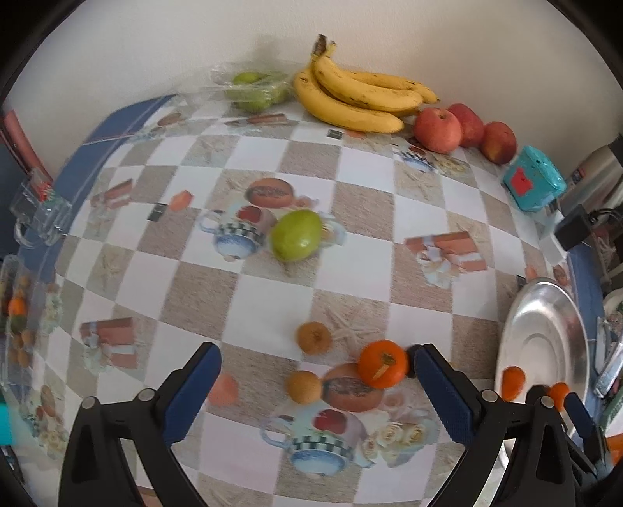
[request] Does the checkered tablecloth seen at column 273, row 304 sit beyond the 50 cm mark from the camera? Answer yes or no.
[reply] no
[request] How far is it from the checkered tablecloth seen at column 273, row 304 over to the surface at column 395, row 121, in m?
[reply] 0.285 m
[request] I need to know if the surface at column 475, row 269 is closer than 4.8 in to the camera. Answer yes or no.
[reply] no
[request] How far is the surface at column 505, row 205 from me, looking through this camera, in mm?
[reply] 259 mm or so.
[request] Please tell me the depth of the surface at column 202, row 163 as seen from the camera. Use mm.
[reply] The camera is 250 mm from the surface at column 202, row 163.
